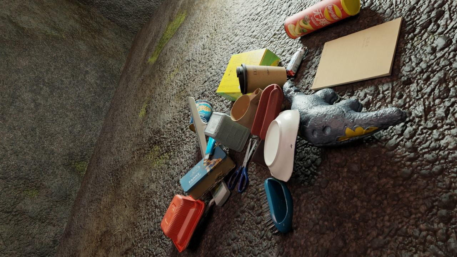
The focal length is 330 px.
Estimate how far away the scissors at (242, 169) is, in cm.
95.0
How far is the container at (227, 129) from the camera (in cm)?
102.0
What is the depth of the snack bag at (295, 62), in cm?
95.7
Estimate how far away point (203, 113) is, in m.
1.213
